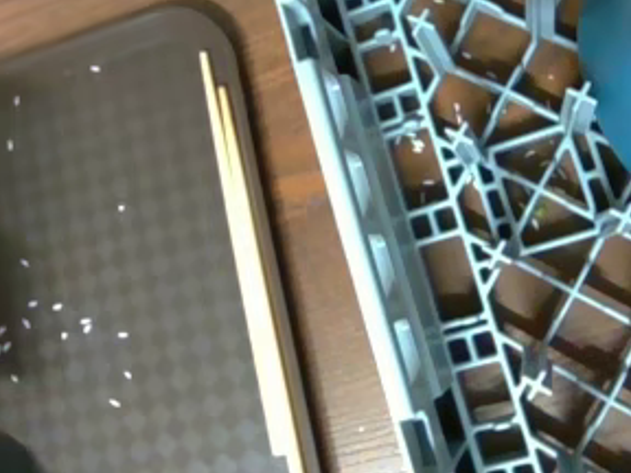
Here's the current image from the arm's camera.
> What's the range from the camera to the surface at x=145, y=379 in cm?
~43.9 cm.
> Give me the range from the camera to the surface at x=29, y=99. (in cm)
~47.2 cm.
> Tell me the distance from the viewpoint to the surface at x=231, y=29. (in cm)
~43.0 cm.
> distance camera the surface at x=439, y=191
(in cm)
~38.2 cm.
